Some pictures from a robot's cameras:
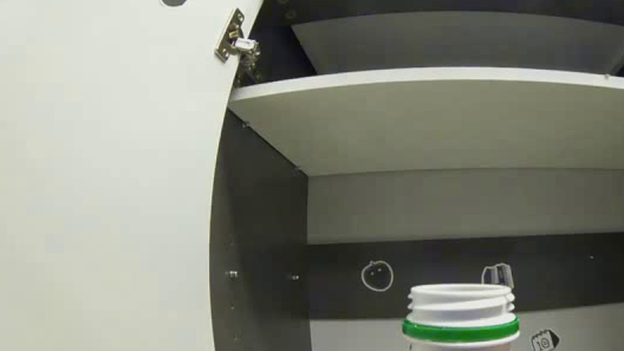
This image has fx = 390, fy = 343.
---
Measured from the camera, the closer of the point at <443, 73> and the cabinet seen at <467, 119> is the point at <443, 73>.
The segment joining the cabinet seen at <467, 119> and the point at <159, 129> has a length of 27.5 cm.
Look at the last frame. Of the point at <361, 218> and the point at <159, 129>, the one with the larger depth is the point at <361, 218>.
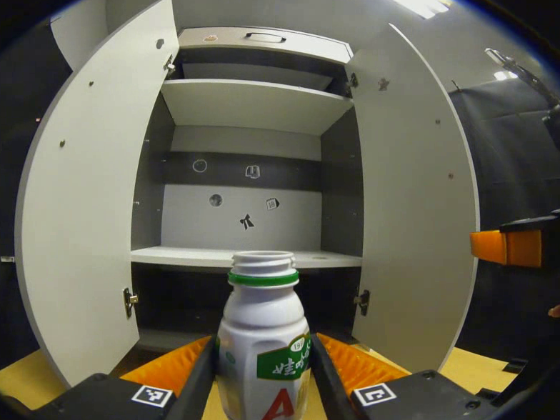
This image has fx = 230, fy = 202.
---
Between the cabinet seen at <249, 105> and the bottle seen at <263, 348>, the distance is 62.5 cm.
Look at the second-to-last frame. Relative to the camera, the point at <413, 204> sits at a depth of 51.1 cm.
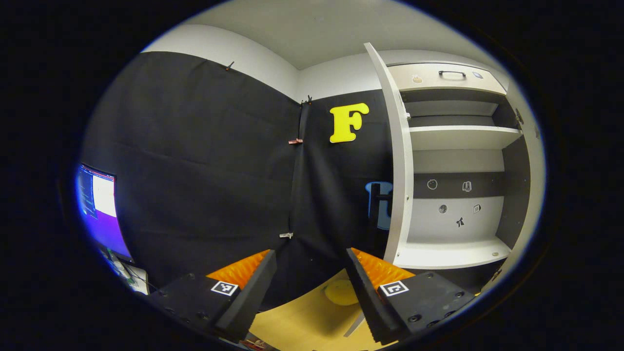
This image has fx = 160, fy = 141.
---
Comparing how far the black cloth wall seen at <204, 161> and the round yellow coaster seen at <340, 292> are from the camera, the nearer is the round yellow coaster.
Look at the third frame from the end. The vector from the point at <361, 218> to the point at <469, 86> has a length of 29.0 cm.
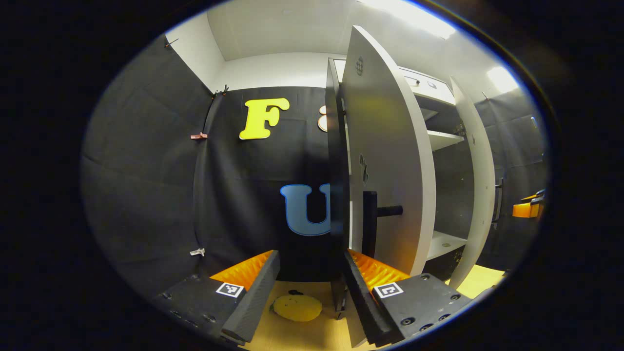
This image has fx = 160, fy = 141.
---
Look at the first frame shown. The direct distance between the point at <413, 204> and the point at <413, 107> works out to 21.8 cm.
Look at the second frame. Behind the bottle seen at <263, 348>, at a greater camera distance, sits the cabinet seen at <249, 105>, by 47.4 cm.
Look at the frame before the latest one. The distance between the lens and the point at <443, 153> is 48.5 cm.
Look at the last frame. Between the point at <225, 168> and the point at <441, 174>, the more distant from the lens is the point at <225, 168>.
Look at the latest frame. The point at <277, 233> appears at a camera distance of 77.5 cm.
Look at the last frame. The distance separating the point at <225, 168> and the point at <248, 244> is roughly 48.1 cm.
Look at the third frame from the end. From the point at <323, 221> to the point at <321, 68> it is 55.4 cm.
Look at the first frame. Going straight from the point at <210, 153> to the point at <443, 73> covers 19.6 cm.
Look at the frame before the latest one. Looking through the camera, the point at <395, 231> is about 16.9 cm away.
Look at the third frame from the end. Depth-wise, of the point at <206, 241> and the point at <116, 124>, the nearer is the point at <116, 124>.
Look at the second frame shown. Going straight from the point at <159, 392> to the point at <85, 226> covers 25.8 cm.
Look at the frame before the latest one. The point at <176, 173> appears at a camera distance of 49.4 cm.
